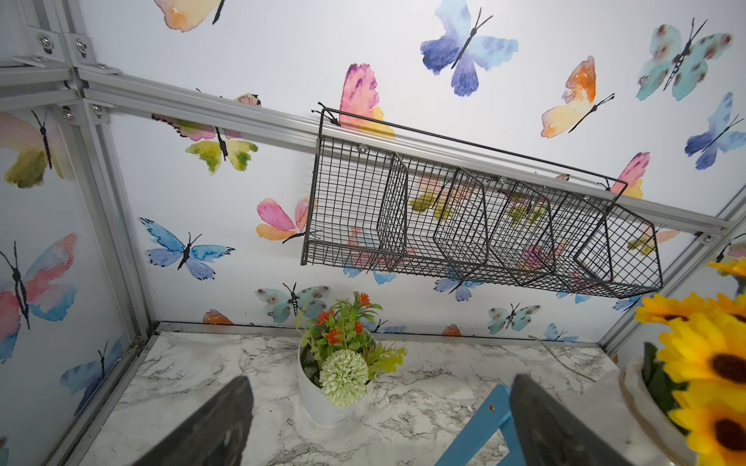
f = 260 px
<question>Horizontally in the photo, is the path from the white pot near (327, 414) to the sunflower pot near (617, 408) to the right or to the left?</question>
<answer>right</answer>
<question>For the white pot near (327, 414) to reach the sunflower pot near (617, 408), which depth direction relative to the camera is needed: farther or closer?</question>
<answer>closer</answer>
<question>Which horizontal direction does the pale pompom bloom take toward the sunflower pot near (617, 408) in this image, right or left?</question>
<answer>right</answer>
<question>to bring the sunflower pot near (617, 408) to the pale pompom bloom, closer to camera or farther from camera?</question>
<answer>farther</answer>
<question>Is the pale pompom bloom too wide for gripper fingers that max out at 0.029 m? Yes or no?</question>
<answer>yes</answer>
